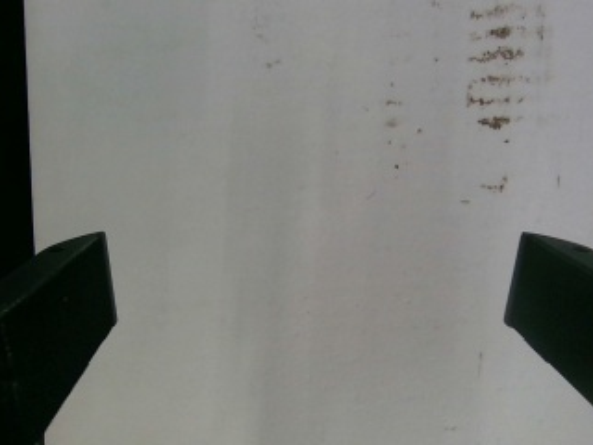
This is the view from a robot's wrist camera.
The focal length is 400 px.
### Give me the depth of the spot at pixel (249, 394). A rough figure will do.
Roughly 21 centimeters.

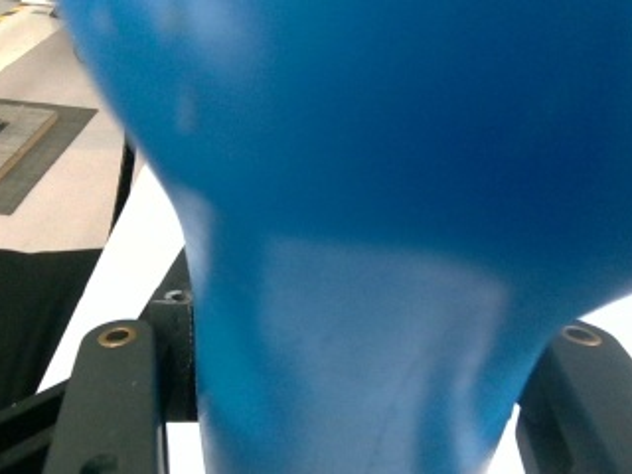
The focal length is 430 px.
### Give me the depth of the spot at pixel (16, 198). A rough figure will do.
Roughly 125 centimeters.

